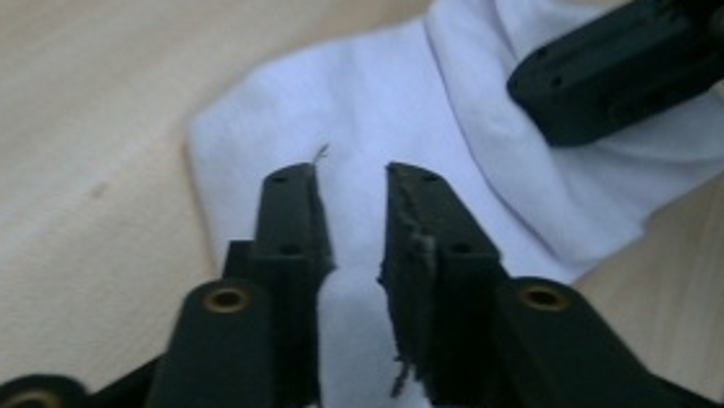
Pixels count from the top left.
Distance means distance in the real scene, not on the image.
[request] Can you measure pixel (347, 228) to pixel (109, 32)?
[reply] About 8.8 cm
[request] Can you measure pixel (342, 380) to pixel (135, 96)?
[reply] About 8.7 cm
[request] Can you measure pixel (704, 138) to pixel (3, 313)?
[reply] About 17.0 cm
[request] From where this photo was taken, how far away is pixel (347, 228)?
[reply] About 10.2 cm
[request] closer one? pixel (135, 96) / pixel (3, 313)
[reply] Pixel (3, 313)
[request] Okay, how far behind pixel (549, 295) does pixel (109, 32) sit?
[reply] About 6.8 cm
